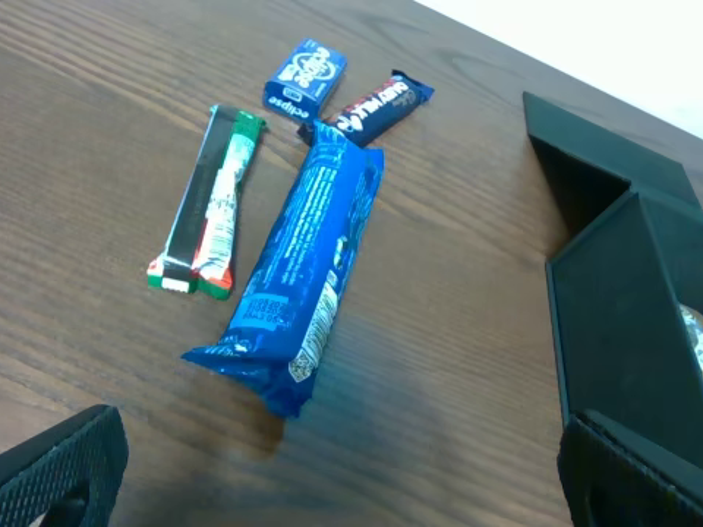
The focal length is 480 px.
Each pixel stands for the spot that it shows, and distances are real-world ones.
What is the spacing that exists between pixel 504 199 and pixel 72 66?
1.028 ft

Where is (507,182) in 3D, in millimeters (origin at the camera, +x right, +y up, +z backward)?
(126, 66, -387)

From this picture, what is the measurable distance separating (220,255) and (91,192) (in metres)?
0.08

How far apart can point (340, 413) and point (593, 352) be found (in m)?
0.15

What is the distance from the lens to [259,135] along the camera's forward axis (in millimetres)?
313

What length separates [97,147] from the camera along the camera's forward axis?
0.26 m

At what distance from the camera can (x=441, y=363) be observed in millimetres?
260

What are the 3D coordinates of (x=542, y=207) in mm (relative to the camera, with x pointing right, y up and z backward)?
(153, 45, -386)

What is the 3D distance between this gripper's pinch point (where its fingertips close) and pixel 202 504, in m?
0.12

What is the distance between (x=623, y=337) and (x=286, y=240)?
0.18m

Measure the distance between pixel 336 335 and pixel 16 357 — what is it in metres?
0.14

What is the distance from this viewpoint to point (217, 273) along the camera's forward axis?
22.6cm

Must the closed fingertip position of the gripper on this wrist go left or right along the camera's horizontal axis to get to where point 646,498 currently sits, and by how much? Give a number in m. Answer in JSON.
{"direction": "right", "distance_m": 0.047}

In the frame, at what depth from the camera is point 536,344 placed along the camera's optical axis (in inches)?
11.54

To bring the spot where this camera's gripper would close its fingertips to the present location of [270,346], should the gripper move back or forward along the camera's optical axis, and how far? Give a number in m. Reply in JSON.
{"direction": "forward", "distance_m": 0.090}

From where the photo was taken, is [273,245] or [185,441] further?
[273,245]

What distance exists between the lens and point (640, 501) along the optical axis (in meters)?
0.07

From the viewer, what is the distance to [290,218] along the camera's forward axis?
0.751ft

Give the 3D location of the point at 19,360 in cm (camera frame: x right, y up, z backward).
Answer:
(-13.4, -3.9, -18.6)

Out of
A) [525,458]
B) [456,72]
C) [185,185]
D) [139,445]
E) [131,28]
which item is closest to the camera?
[139,445]

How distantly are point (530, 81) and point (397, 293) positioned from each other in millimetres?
367

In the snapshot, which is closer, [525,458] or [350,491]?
[350,491]

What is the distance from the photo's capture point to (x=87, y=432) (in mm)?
81

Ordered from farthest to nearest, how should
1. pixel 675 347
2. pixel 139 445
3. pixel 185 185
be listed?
pixel 185 185, pixel 675 347, pixel 139 445

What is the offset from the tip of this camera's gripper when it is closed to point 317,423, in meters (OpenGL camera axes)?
(-0.012, -0.039, -0.121)

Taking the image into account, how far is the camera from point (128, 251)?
0.761 feet

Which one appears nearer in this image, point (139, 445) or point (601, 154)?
point (139, 445)
